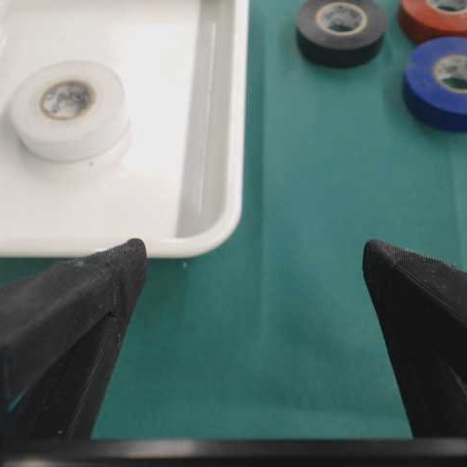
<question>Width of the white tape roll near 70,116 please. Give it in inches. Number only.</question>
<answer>2.9</answer>
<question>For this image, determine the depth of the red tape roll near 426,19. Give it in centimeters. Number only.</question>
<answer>45.8</answer>
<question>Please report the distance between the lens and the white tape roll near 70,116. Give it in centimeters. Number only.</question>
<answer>41.2</answer>
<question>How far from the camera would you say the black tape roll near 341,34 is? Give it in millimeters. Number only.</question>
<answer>453</answer>
